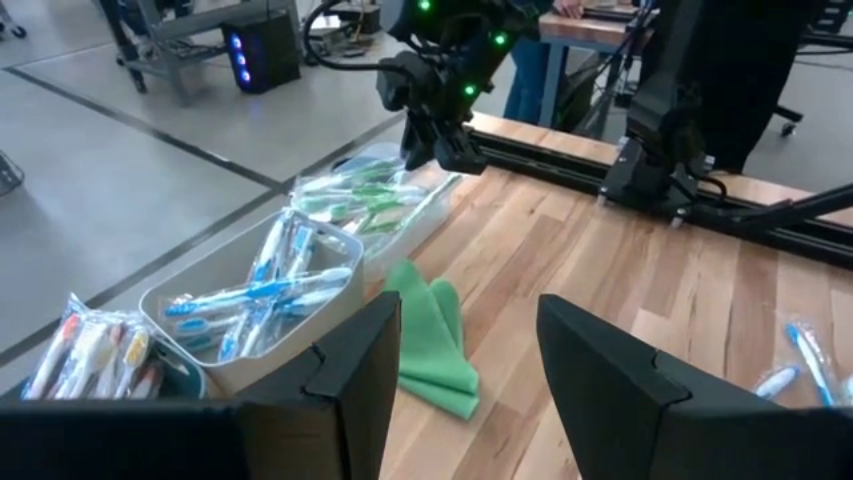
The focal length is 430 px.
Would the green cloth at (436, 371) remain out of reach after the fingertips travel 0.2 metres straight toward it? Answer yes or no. Yes
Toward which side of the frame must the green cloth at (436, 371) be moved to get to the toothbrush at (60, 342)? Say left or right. left
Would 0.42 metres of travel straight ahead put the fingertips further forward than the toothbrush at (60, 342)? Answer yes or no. Yes
